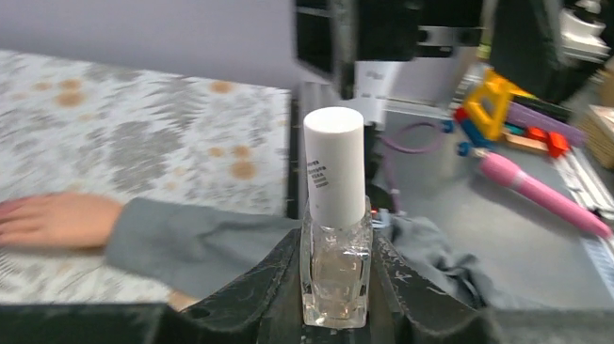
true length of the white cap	3 cm
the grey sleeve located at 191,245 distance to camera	46 cm
